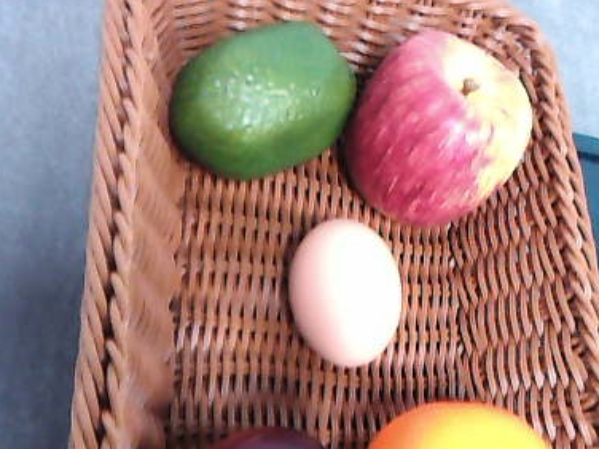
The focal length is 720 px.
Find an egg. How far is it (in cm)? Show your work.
Location: (344, 273)
Endpoints: (344, 220), (344, 367)
Apparent span = 367 - 220 = 147 px
True span: about 5.8 cm
Depth = focal length * true span / apparent span = 720 * 5.8 / 147 = 28.4 cm
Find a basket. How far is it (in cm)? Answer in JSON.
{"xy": [191, 357], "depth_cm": 27.4}
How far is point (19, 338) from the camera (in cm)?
26.4
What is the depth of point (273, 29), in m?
0.274
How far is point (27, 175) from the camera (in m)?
0.287
